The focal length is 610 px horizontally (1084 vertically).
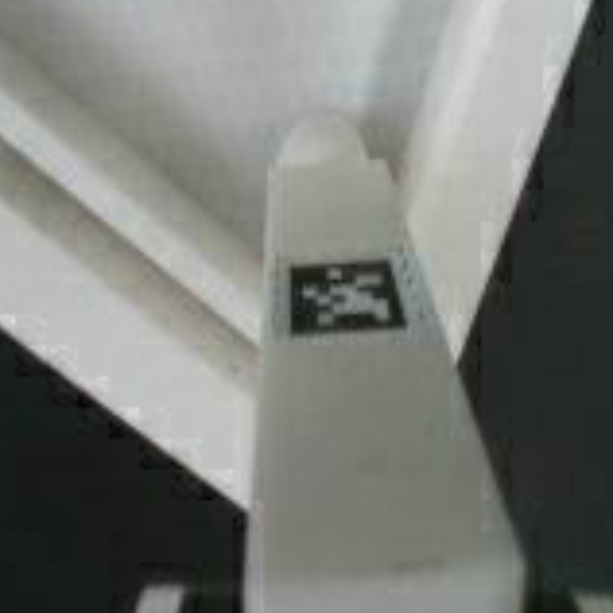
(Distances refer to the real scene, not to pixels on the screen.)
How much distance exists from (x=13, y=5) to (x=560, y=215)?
177 millimetres

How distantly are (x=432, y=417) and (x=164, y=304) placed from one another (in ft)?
0.376

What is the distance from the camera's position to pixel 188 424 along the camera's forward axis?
18.3cm

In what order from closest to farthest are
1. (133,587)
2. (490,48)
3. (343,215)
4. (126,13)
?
(343,215) < (490,48) < (126,13) < (133,587)

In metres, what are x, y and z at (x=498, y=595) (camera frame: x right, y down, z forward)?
(0.021, 0.018, 0.067)

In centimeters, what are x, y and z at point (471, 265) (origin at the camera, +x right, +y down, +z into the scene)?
(4.9, -0.7, 17.9)

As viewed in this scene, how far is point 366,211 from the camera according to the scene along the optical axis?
14.8 centimetres

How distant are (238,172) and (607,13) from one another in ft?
0.397

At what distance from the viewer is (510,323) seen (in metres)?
0.213

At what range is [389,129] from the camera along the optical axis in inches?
7.74

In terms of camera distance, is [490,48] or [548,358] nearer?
[490,48]

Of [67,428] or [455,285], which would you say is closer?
[455,285]

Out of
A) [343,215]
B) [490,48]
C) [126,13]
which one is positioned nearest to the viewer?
[343,215]

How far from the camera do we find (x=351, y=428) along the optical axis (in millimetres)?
81

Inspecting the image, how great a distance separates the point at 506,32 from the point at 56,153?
127 millimetres

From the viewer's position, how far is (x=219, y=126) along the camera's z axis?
0.195 meters

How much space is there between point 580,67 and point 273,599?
6.69 inches

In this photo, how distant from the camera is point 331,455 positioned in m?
0.077

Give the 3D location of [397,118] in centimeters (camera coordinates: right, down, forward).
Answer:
(2.9, -3.4, 19.6)

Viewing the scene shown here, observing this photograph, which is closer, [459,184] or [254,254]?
[459,184]

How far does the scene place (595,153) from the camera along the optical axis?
201 mm

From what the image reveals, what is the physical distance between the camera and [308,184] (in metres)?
0.144
